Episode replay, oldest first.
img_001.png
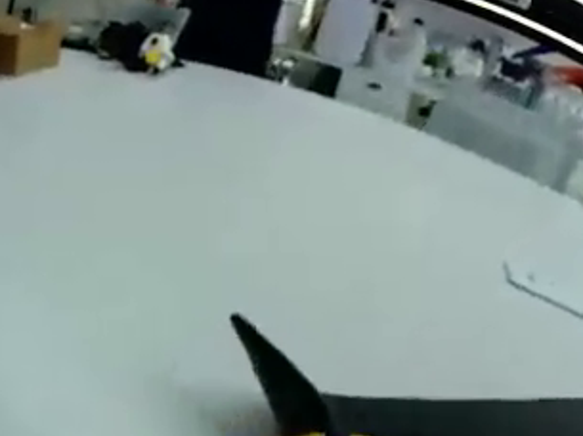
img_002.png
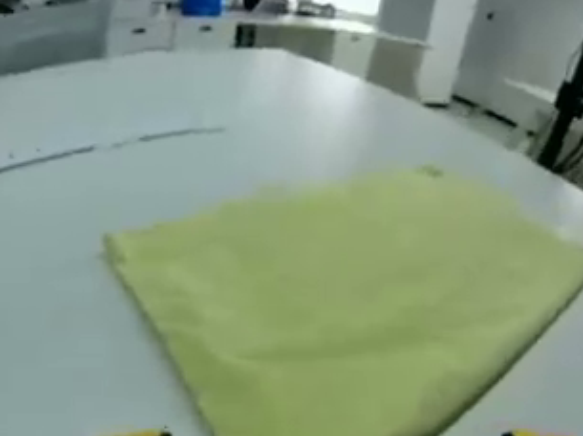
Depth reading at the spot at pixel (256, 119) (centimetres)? 53.3 centimetres.
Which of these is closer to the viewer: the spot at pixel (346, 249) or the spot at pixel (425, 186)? The spot at pixel (346, 249).
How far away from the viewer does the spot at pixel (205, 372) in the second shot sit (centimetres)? 18.4 centimetres.
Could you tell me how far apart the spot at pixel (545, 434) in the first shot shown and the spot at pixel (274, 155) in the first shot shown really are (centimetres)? 44.5 centimetres.
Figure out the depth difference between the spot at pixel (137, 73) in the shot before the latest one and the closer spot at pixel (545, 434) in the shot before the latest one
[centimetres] 68.4 centimetres.
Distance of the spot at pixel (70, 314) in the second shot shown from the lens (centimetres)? 20.9 centimetres.
